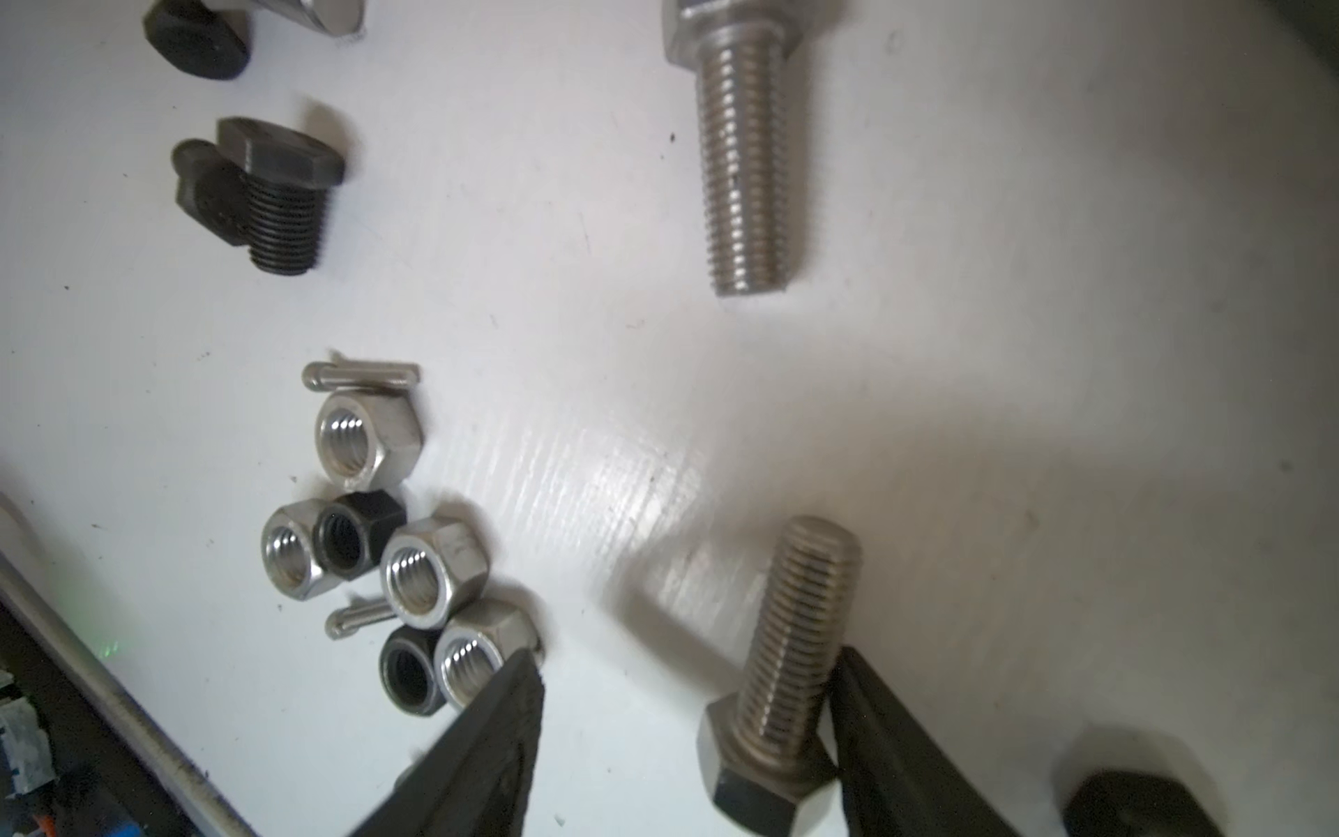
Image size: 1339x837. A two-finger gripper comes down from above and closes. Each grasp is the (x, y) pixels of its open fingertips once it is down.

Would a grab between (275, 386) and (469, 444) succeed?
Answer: Yes

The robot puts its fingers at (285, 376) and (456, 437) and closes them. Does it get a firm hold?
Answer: Yes

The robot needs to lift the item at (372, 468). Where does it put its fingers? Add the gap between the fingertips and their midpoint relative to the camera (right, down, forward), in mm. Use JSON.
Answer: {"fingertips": [[294, 409], [445, 435]], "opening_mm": 57, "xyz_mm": [-89, 4, 130]}

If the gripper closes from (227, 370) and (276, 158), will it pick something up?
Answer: No

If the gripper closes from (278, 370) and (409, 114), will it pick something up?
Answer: No

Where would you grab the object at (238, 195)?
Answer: [[262, 293], [317, 92]]

